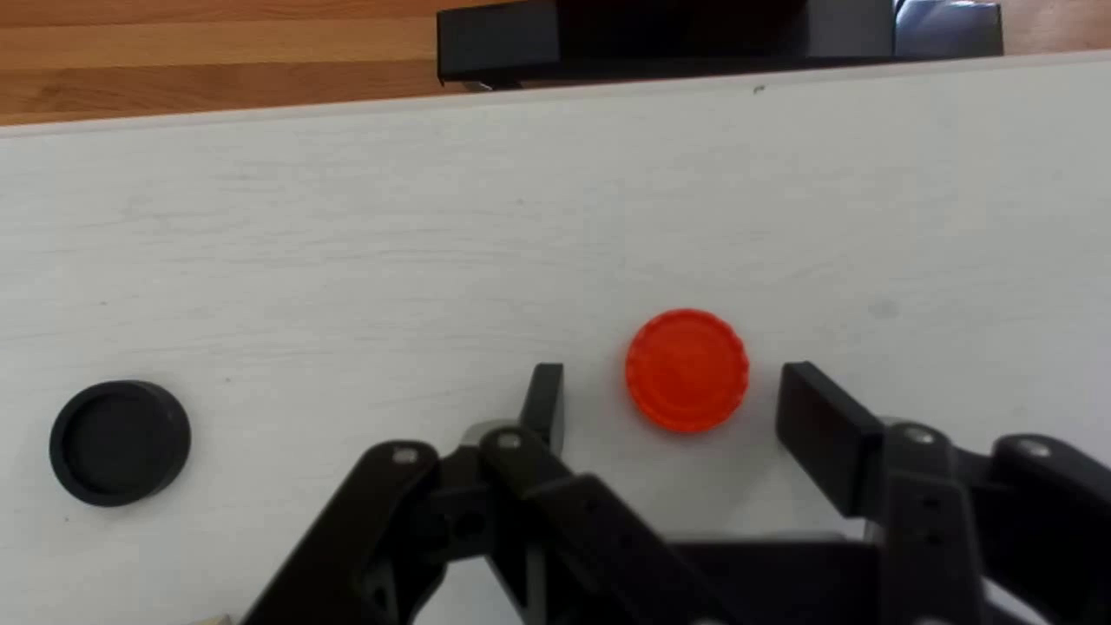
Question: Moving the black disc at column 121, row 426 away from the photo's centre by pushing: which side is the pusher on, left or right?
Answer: right

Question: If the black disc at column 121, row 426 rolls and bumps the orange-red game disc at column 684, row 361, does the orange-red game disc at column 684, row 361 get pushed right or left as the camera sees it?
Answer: right

